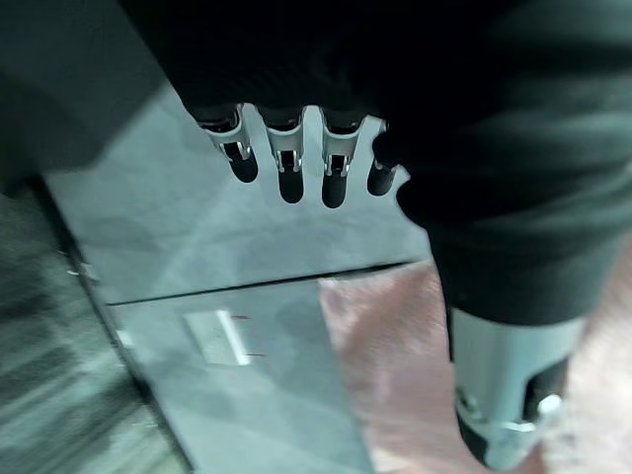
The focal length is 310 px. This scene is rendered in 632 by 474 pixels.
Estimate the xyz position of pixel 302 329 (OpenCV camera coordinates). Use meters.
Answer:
(-0.025, 0.091, 0.379)

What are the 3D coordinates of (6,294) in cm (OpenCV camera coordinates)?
(-57.8, 7.2, 55.6)

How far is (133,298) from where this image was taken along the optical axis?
1.884ft

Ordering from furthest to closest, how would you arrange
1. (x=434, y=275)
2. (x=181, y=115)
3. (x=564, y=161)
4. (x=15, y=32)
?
(x=181, y=115), (x=434, y=275), (x=15, y=32), (x=564, y=161)

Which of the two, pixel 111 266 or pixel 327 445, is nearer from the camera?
pixel 327 445

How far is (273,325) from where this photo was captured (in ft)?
1.328

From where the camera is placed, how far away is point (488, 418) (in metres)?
0.096

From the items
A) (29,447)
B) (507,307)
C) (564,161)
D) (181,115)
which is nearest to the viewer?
(564,161)

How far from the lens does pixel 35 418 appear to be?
559 millimetres

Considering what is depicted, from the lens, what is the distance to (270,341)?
0.419 meters

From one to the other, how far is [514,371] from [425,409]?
24.4cm

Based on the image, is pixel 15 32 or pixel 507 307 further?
pixel 15 32

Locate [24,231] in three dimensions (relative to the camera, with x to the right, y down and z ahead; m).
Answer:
(-0.578, -0.047, 0.591)

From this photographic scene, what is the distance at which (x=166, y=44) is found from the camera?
0.225ft

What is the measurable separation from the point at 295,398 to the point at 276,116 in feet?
1.333

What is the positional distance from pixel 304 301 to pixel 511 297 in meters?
0.301

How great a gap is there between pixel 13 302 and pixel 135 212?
336 mm

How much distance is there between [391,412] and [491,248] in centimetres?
29.6

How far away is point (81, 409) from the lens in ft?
2.026

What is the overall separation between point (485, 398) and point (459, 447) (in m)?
0.237

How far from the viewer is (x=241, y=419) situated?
1.739ft

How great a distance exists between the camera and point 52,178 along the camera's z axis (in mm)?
568

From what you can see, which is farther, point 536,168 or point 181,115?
point 181,115
